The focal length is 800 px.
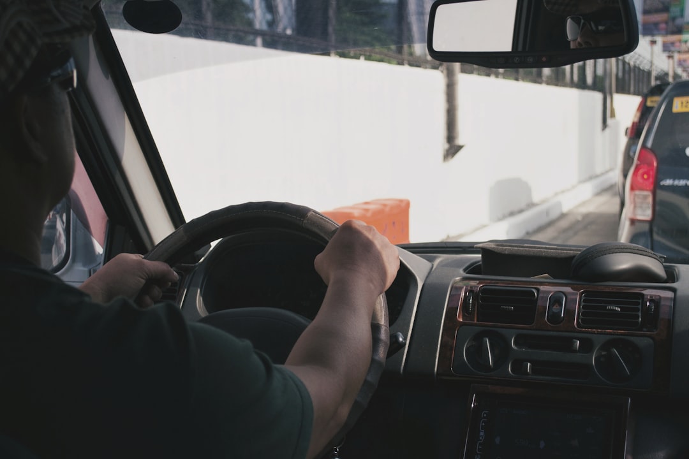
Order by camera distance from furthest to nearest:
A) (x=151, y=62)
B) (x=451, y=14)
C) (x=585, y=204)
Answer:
(x=585, y=204) > (x=151, y=62) > (x=451, y=14)

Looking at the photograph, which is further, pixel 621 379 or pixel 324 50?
pixel 324 50

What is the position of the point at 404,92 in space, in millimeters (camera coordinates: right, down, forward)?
(826, -1875, 10953)

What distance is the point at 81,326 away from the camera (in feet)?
3.44

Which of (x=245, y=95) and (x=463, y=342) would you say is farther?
(x=245, y=95)

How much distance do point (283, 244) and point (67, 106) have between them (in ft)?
4.36

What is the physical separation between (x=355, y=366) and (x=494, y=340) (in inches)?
44.0

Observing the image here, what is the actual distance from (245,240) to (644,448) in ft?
4.26

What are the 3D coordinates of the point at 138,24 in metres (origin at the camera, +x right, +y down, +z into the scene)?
(-0.79, -0.78, 3.04)

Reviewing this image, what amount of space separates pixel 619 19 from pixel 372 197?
7.96 m

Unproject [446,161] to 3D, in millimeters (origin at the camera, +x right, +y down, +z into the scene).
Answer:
(1531, -1016, 11953)

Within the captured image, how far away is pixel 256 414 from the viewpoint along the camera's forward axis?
1103 millimetres

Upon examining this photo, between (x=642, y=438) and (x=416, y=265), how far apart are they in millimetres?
826

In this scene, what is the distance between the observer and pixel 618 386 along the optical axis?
7.11 ft

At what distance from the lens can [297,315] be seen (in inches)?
79.6

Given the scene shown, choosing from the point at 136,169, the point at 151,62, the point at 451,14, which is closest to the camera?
the point at 451,14

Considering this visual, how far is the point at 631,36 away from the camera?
2266mm

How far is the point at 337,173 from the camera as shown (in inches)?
377

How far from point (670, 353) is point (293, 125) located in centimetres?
696

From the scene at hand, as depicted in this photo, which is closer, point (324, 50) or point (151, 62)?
point (324, 50)

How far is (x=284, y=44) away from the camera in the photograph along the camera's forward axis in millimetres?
3975

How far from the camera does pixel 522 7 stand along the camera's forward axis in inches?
95.4

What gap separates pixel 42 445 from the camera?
1.05 meters
